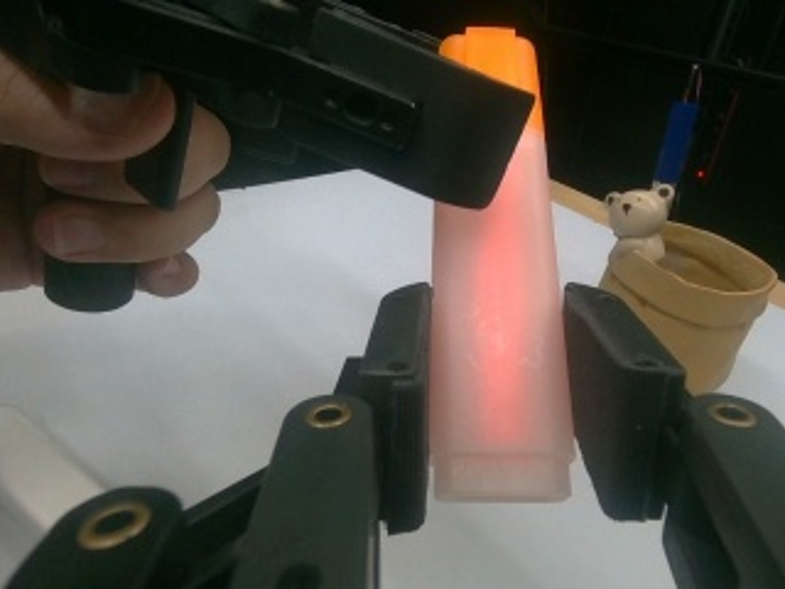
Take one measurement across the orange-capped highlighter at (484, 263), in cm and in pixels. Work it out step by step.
True span ≈ 2.1 cm
Edge pixels: (435, 263), (555, 263)
Apparent span = 555 - 435 = 120 px
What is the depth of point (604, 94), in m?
1.43
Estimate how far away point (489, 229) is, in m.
0.09
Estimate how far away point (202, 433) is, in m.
0.23
